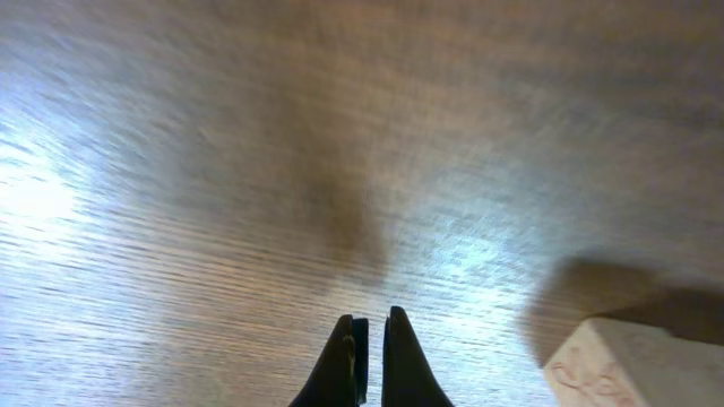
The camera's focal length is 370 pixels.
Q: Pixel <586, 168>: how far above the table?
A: about 0.0 inches
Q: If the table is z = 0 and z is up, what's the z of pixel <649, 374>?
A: about 0.7 inches
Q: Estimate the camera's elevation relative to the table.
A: about 2.9 inches
